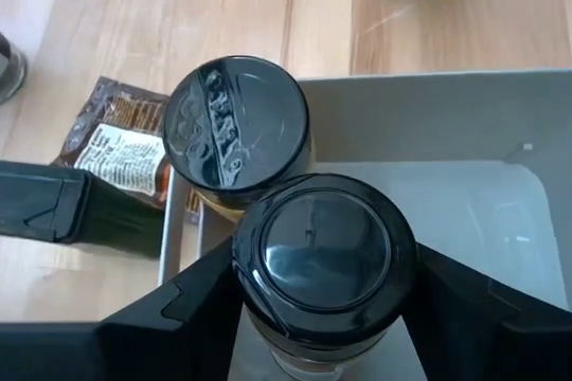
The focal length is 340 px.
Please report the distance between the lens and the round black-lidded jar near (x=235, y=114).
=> 9.7 cm.
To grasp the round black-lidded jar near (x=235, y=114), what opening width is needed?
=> 4.1 cm.
